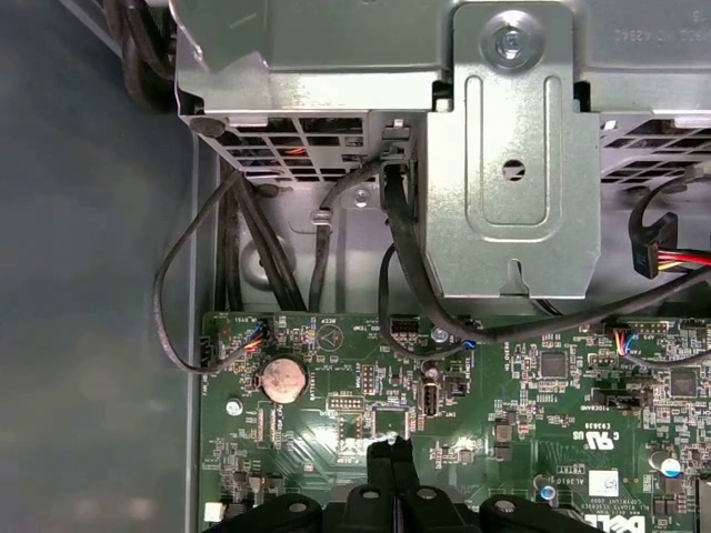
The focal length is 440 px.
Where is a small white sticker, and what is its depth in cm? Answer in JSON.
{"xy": [603, 482], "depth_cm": 19.6}
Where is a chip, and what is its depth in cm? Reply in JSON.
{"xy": [553, 361], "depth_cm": 19.9}
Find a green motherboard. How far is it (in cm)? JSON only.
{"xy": [551, 411], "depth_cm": 19.8}
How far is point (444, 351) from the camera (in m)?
0.200
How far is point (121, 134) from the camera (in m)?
0.146
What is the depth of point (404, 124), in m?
0.135
